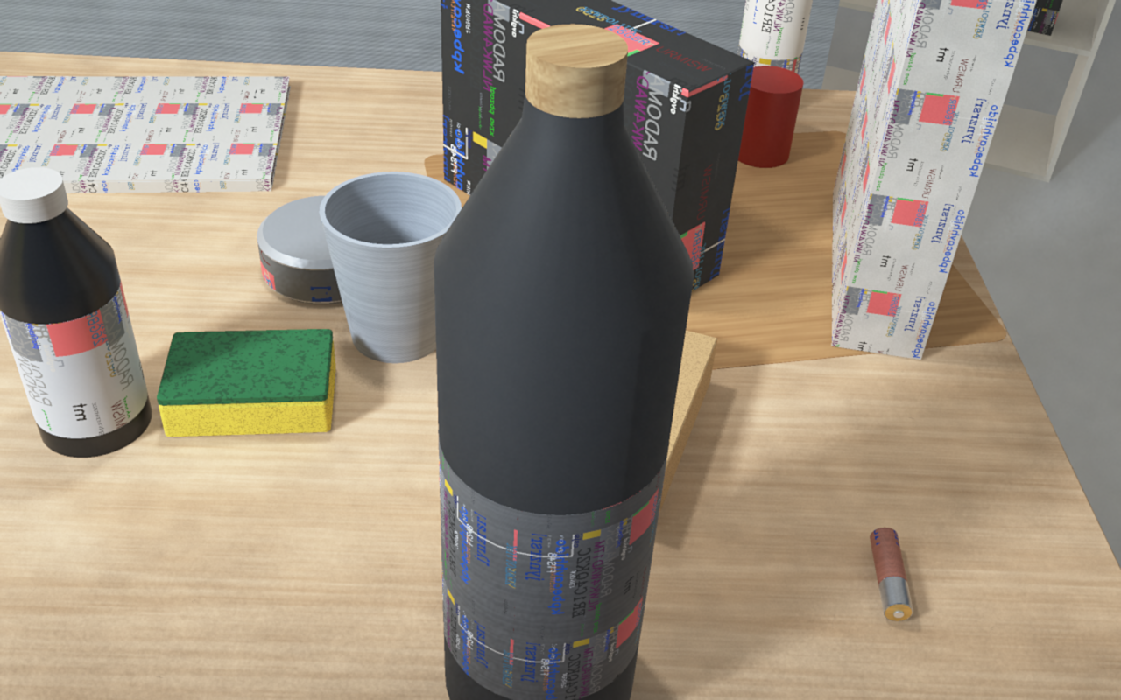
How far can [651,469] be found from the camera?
414mm

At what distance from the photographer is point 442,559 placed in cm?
46.9

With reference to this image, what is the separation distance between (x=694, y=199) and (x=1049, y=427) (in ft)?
0.831

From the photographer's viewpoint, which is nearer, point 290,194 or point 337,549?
point 337,549

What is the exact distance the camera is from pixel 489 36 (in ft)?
2.491

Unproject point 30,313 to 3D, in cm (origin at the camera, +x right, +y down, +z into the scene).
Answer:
(-26.1, -1.8, 56.5)

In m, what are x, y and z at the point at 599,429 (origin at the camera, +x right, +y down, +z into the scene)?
(0.013, 0.026, 0.381)

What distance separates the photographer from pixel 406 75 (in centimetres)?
100.2

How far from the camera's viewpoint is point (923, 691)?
538 mm

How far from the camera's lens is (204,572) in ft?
1.875

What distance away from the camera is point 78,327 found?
57.7 centimetres

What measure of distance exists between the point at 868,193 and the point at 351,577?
0.365m

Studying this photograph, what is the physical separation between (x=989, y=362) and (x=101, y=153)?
648mm

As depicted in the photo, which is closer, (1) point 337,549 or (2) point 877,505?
(1) point 337,549

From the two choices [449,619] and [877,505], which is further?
[877,505]

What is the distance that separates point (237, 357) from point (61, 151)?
1.040 ft

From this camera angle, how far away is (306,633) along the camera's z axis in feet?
1.793
